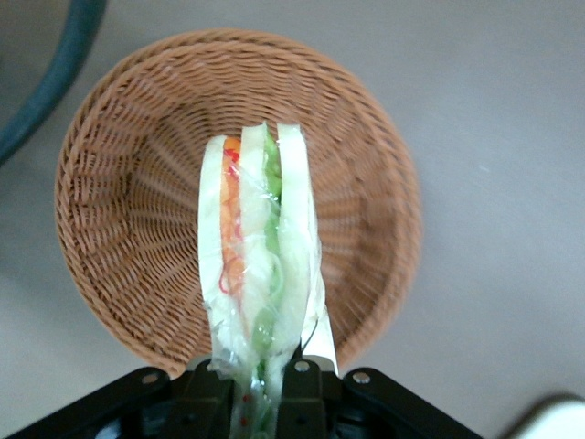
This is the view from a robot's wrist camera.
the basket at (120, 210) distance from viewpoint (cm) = 32.4
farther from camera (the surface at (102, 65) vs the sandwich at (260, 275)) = surface at (102, 65)
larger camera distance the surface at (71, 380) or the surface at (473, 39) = surface at (71, 380)
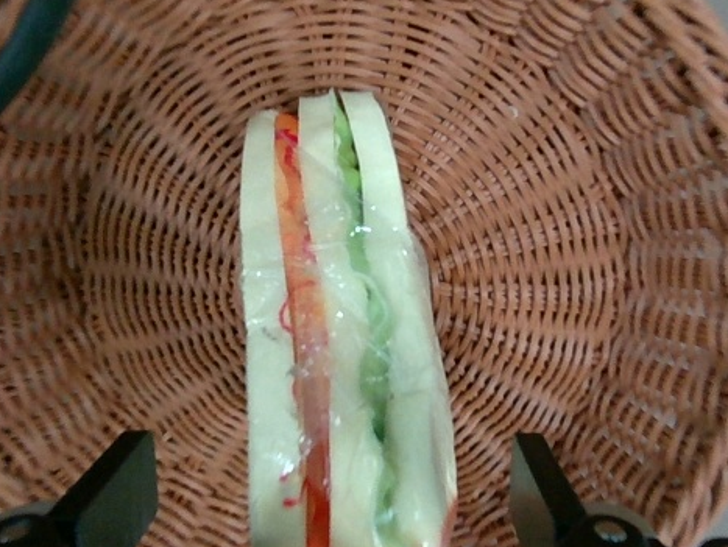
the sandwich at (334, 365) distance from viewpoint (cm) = 15.7
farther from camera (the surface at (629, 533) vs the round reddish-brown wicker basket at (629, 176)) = round reddish-brown wicker basket at (629, 176)
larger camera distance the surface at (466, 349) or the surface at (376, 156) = surface at (466, 349)
